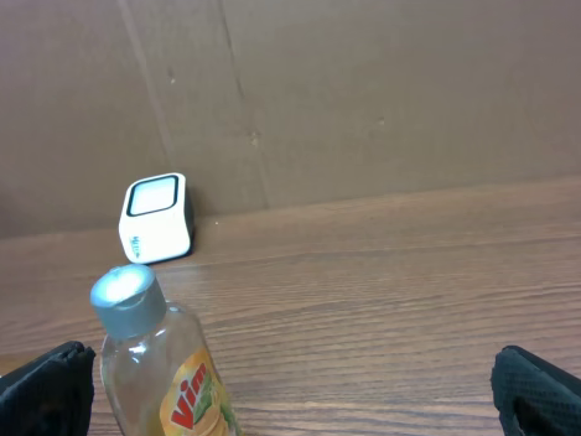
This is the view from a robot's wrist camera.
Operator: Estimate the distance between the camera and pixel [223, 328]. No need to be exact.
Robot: 406 millimetres.
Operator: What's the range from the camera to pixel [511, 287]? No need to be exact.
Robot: 375 millimetres.
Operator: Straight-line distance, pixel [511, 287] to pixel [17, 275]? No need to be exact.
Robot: 667 millimetres.
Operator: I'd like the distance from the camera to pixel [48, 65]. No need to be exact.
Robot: 616 millimetres.
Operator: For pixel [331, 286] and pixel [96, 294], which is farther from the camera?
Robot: Pixel [331, 286].
